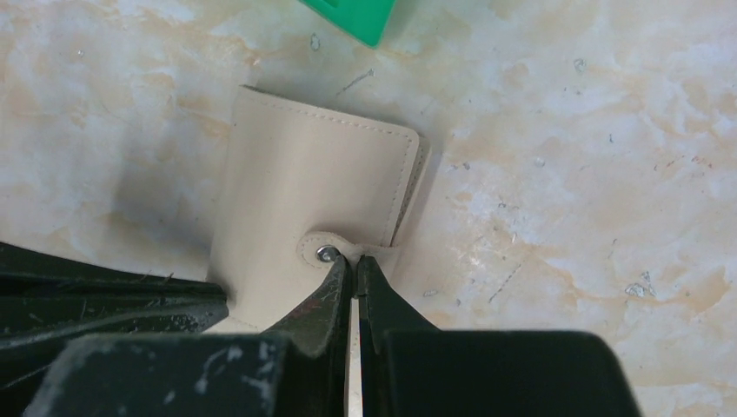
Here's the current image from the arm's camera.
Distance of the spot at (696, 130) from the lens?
Roughly 0.140 m from the viewpoint.
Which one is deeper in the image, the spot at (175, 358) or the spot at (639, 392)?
Probably the spot at (639, 392).
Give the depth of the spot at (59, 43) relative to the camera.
Its depth is about 0.159 m.
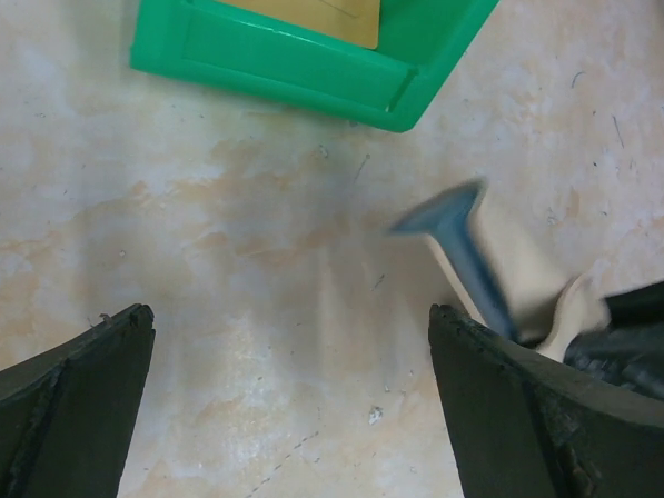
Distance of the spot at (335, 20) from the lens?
Roughly 0.212 m from the viewpoint.
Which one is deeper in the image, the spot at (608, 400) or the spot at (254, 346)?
Probably the spot at (254, 346).
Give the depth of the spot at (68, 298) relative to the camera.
Its depth is about 0.166 m.
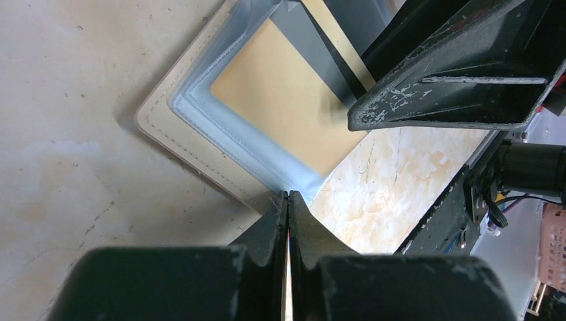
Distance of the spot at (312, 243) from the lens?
Roughly 0.082 m from the viewpoint.
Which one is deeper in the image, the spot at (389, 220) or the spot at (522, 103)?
Probably the spot at (389, 220).
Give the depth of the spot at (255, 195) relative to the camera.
Its depth is about 0.139 m.
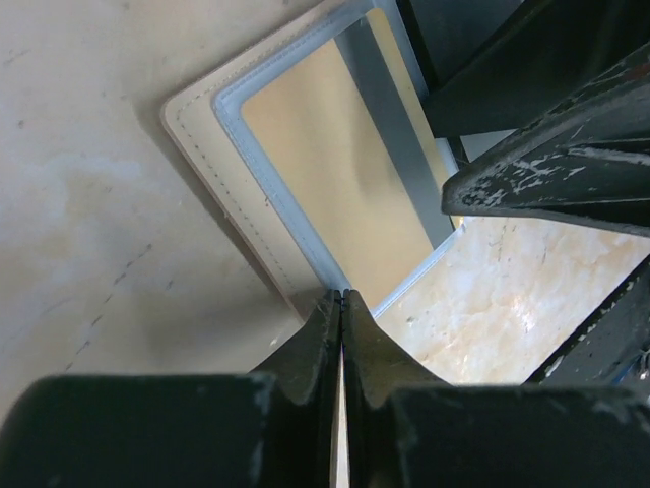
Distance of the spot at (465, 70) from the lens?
Roughly 0.148 m from the viewpoint.
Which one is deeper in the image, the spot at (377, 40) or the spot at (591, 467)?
Probably the spot at (377, 40).
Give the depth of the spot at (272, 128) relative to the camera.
Its depth is about 0.126 m.
